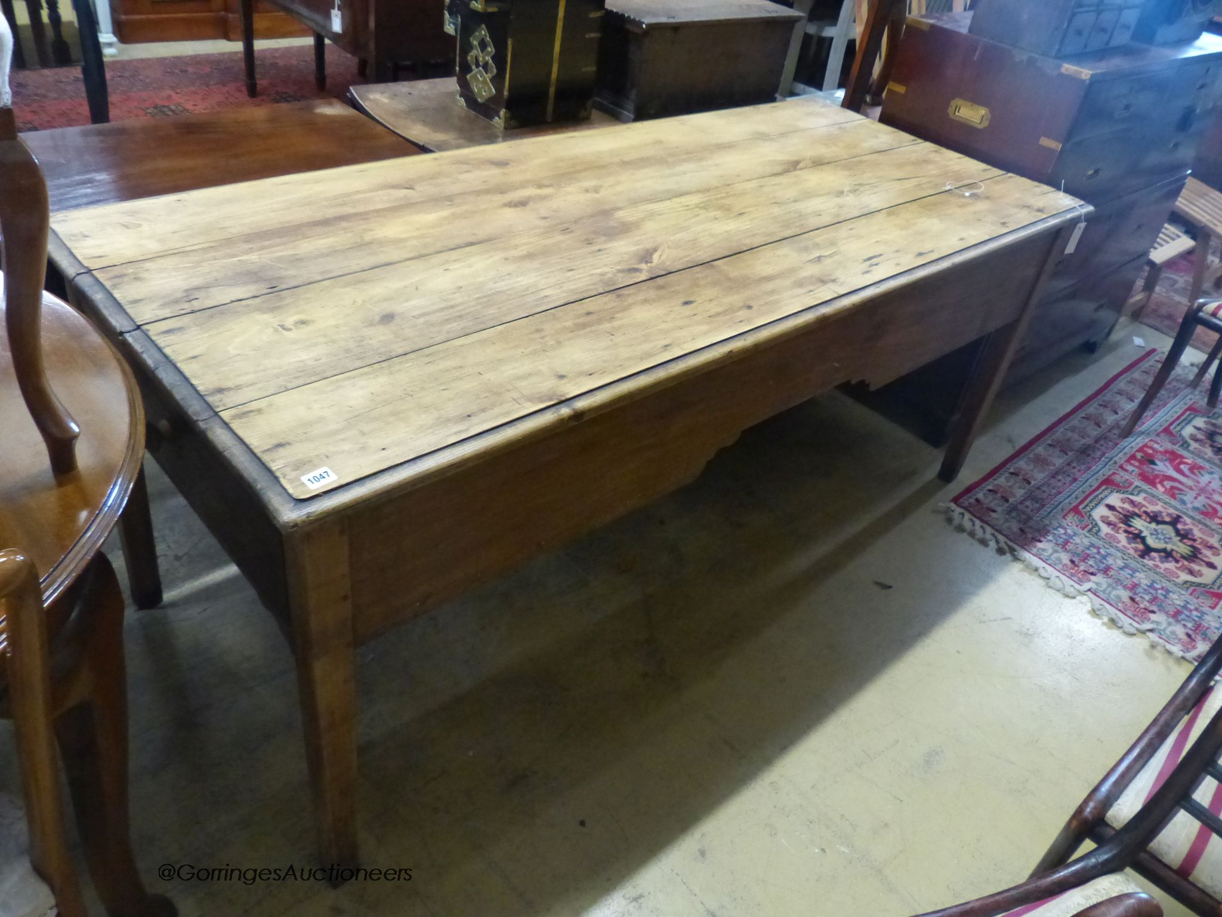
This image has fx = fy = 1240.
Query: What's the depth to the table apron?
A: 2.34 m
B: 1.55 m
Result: A
